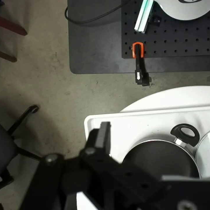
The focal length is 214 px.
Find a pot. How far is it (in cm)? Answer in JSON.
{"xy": [161, 158], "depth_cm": 76.3}
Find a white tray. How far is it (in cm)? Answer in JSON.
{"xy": [142, 124], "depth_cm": 76.2}
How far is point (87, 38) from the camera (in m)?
0.64
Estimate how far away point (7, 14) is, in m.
1.87
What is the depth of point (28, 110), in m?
1.84
